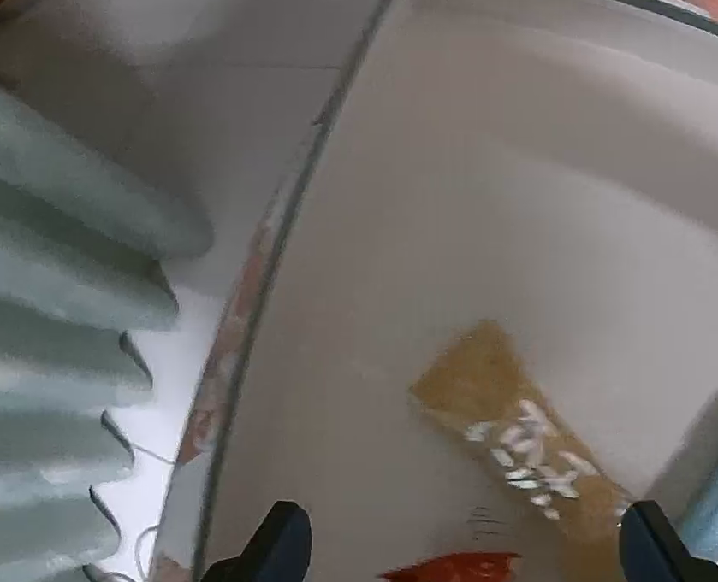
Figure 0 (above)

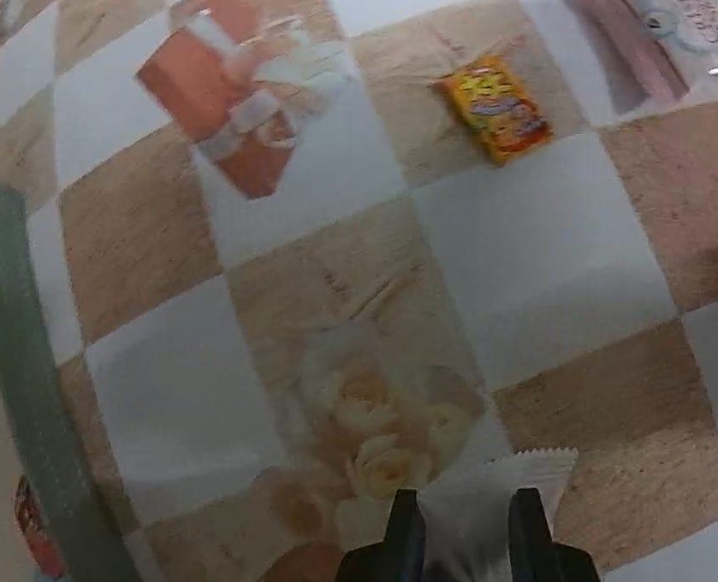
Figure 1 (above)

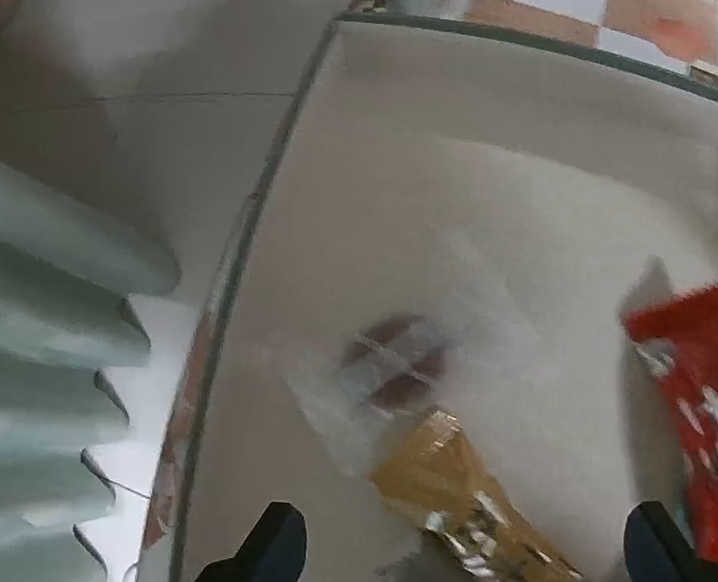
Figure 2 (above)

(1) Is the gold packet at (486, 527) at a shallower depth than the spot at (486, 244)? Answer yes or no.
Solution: yes
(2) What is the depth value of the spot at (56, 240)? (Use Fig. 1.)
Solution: Roughly 19.2 cm.
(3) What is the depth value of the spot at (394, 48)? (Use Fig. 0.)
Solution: Approximately 21.3 cm.
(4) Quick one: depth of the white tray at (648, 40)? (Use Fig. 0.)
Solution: Close to 18.7 cm.
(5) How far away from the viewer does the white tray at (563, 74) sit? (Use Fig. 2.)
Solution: I'd estimate 19.2 cm.
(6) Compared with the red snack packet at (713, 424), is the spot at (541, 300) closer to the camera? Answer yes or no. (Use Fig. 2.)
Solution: no
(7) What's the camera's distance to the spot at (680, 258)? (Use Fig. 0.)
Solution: Depth: 17.5 cm.
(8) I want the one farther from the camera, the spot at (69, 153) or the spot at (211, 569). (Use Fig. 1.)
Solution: Looks like the spot at (69, 153).
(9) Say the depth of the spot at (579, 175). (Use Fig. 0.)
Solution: Close to 19.2 cm.
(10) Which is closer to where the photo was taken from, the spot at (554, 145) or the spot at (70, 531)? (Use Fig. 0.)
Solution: Closer: the spot at (554, 145)
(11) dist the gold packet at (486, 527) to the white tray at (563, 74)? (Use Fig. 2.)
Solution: It comes to 17.7 cm.
